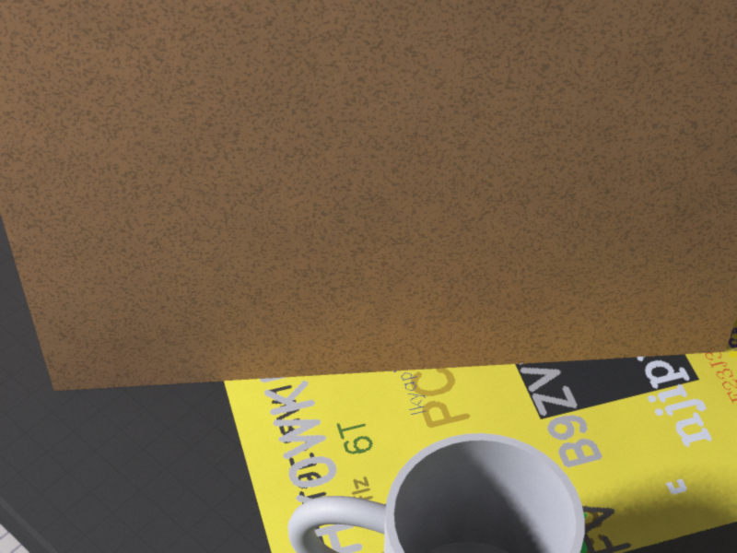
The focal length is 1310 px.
Compute the depth of the spot at pixel (596, 332) in camera coordinates. Reply in plain English. -> I'd say 572 mm.
How far into the scene is the spot at pixel (365, 552), counting from the camera? Reply in plain English. -> 523 mm or so.
I'd like the distance from the camera to the spot at pixel (588, 401). Reply in plain English. -> Looks like 572 mm.
From the camera, how far is the spot at pixel (480, 139)? Reply in plain English. -> Roughly 480 mm from the viewpoint.
Does the spot at pixel (5, 246) sit beyond the 1400 mm mark from the camera? True or false? -> False.
Camera-to-spot at pixel (109, 300) range? Reply in plain English. -> It's roughly 532 mm from the lens.
